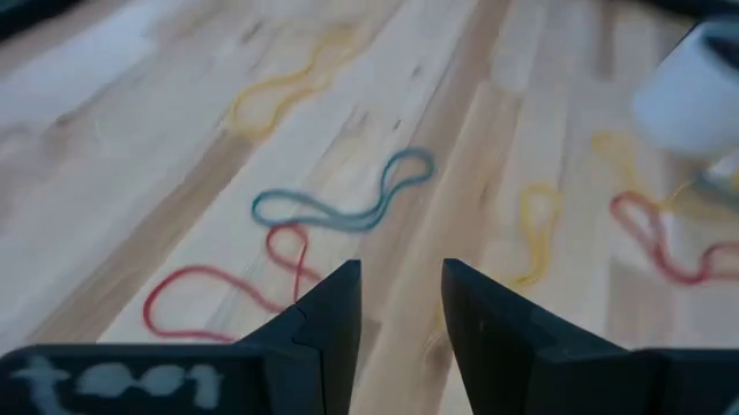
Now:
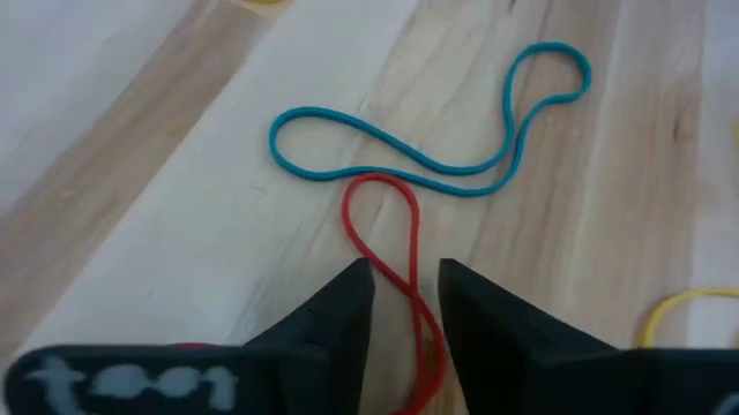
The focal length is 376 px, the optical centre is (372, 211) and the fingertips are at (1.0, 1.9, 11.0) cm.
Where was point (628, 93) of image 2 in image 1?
[457, 176]
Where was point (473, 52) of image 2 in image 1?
[368, 156]
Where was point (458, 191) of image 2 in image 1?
[349, 228]
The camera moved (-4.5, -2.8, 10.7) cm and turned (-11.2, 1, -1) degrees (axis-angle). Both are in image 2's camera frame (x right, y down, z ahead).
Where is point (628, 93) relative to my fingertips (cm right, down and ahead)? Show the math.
In image 1: (457, 176)
Lens distortion: small
With the camera's turn undone = (457, 176) rotated by (11.2, -1, 1) degrees = (454, 101)
Shift in x = 454 - 628 = -174 px
Pixels from centre = 454 - 372 = 82 px
Depth = (focal length · move right - pixels from centre · move ahead) / shift = (376 · (-4.5) - 82 · 10.7) / (-174) = (-1692 - 877.4) / (-174) = -2569.4 / (-174) = 14.8 cm
Right of the camera ≈ 10.3 cm
Down from the camera ≈ -4.7 cm
From the fingertips = (right, down, depth) - fingertips = (10.3, -4.7, 14.8) - (1.0, 1.9, 11.0) = (9.3, -6.6, 3.8) cm
Between the fingers? no
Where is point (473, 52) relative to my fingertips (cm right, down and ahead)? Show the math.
In image 1: (368, 156)
Lens distortion: small
With the camera's turn undone = (368, 156) rotated by (11.2, -1, 1) degrees = (363, 78)
Shift in x = 363 - 473 = -110 px
Pixels from centre = 363 - 372 = -9 px
Depth = (focal length · move right - pixels from centre · move ahead) / shift = (376 · (-4.5) - (-9) · 10.7) / (-110) = (-1692 - (-96.3)) / (-110) = -1595.7 / (-110) = 14.5 cm
Right of the camera = (x - centre x) · depth / focal length = (473 - 372) · 14.5 / 376 = 3.9 cm
Down from the camera = (y - centre y) · depth / focal length = (52 - 211) · 14.5 / 376 = -6.1 cm
From the fingertips = (right, down, depth) - fingertips = (3.9, -6.1, 14.5) - (1.0, 1.9, 11.0) = (2.9, -8.0, 3.5) cm
Between the fingers? no
